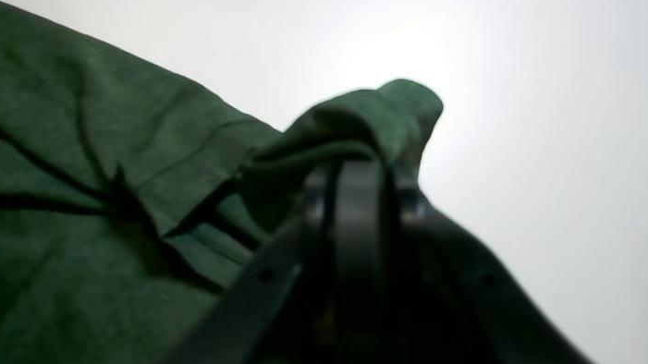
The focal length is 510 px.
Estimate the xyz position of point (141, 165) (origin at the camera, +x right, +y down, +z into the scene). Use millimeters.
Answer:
(-67, -5, 198)

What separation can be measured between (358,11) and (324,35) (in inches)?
1.03

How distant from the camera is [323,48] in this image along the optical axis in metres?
0.27

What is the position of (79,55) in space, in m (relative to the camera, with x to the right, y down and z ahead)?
(-0.093, -0.048, 0.212)

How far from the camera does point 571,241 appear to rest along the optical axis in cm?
24.9

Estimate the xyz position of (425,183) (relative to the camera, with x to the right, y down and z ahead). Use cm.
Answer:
(5.1, 0.1, 24.8)

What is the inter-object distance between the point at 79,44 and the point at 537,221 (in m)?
0.22

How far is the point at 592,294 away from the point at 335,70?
0.17 meters

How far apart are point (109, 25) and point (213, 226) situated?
0.12 meters

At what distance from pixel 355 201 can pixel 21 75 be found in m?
0.17

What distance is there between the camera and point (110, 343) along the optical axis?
178 mm

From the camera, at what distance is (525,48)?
290mm

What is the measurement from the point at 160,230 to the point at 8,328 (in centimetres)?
5.7

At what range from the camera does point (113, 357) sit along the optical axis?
176mm

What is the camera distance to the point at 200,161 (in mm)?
204

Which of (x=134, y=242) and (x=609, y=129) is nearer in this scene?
(x=134, y=242)

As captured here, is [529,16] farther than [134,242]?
Yes

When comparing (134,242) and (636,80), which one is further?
(636,80)

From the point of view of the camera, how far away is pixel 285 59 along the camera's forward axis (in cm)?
26.2

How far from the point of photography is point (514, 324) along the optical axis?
0.07 metres

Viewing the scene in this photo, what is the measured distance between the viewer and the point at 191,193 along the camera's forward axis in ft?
0.64
